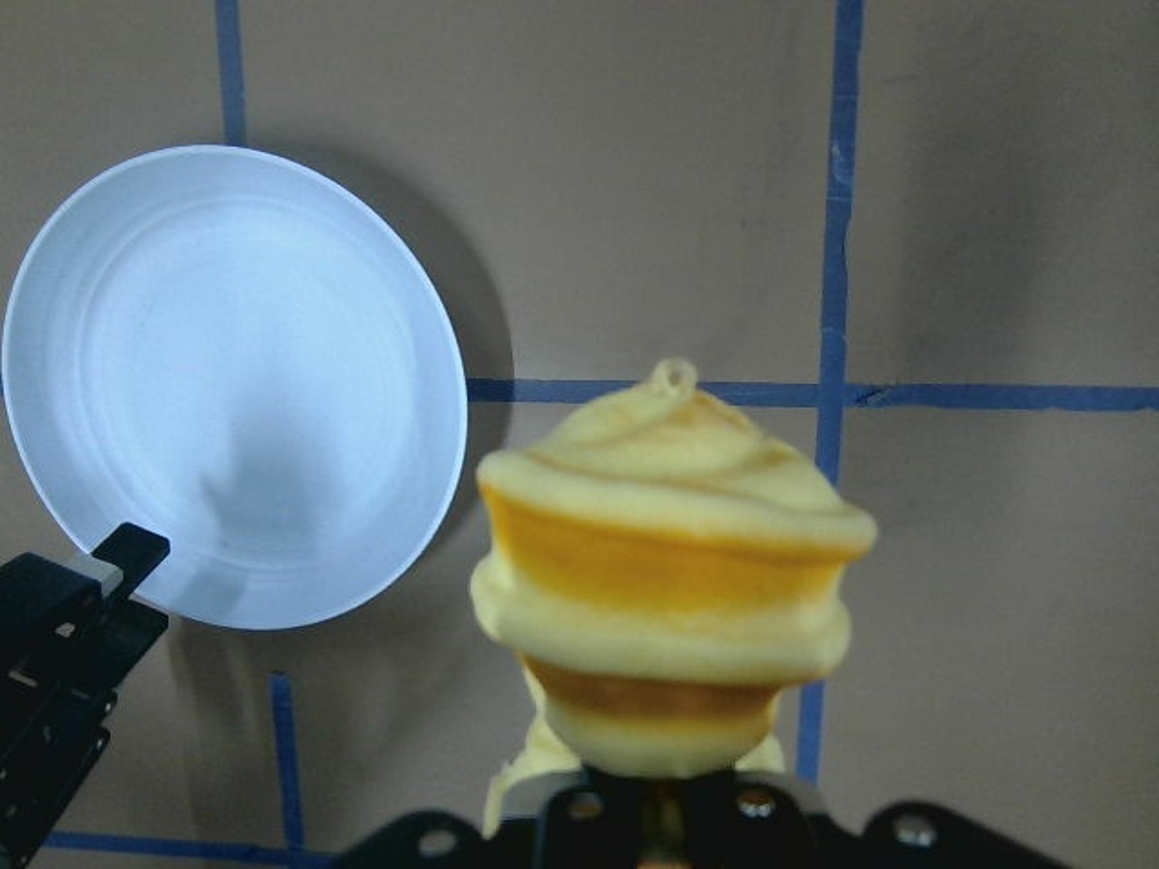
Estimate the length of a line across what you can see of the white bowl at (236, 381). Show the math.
Actual span ~ 19.7 cm
Edges: (42, 231), (429, 542)
Apparent span = sqrt((429 - 42)**2 + (542 - 231)**2) = 496 px
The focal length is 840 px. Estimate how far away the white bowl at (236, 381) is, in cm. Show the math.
Depth = focal length * actual span / apparent span = 840 * 19.7 / 496 = 33.4 cm
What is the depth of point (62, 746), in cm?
28.9
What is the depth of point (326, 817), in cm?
41.6
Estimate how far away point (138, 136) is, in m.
0.353
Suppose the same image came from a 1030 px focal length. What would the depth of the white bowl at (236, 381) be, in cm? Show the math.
Depth = focal length * actual span / apparent span = 1030 * 19.7 / 496 = 40.9 cm
